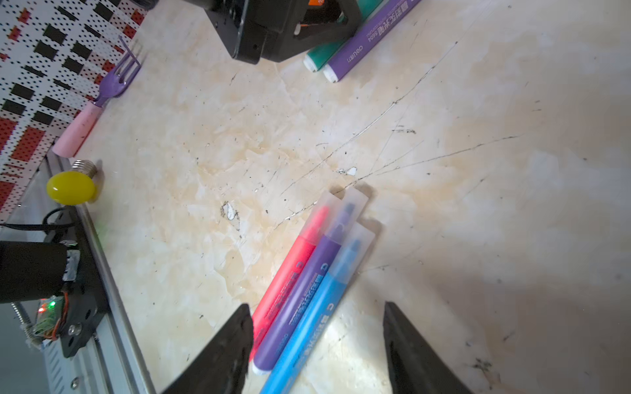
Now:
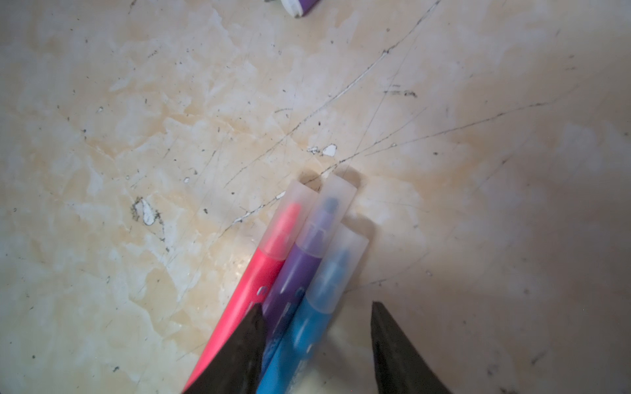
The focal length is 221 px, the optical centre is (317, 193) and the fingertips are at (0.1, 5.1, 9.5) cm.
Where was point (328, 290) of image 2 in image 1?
[344, 267]
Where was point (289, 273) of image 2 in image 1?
[318, 254]
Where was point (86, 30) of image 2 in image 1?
[204, 96]
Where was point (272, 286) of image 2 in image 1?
[306, 263]
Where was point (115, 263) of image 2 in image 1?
[208, 244]
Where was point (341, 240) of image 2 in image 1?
[354, 232]
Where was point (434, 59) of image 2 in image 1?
[429, 106]
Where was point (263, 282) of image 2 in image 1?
[301, 259]
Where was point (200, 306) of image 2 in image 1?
[258, 276]
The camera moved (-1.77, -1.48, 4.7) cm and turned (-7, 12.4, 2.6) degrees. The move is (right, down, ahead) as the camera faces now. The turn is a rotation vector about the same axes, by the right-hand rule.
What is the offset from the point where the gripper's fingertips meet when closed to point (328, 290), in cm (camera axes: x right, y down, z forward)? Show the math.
Match in image 1: (344, 267)
Lens distortion: small
Corrected for the turn = (344, 267) rotated by (7, -12.4, -2.6) degrees = (298, 238)
Disparity in y = 238 - 290 = -52 px
Pixels from centre = 238 - 193 = 45 px
Depth = (focal length * move down - pixels from centre * move ahead) / disparity = (221 * (-1.48) - 45 * 4.7) / (-52) = (-327.08 - 211.5) / (-52) = -538.58 / (-52) = 10.4 cm
Right of the camera ≈ 0.5 cm
Down from the camera ≈ 4.3 cm
From the fingertips = (right, down, depth) - fingertips = (0.5, 4.3, 10.4) - (0.1, 5.1, 9.5) = (0.4, -0.8, 0.9) cm
Between the fingers? maybe
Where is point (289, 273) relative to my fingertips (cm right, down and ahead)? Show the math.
Match in image 1: (318, 254)
Lens distortion: small
Corrected for the turn = (318, 254) rotated by (7, -12.4, -2.6) degrees = (272, 228)
Disparity in y = 228 - 273 = -45 px
Pixels from centre = 228 - 193 = 35 px
Depth = (focal length * move down - pixels from centre * move ahead) / disparity = (221 * (-1.48) - 35 * 4.7) / (-45) = (-327.08 - 164.5) / (-45) = -491.58 / (-45) = 10.9 cm
Right of the camera ≈ -1.4 cm
Down from the camera ≈ 3.7 cm
From the fingertips = (right, down, depth) - fingertips = (-1.4, 3.7, 10.9) - (0.1, 5.1, 9.5) = (-1.5, -1.4, 1.4) cm
Between the fingers? no
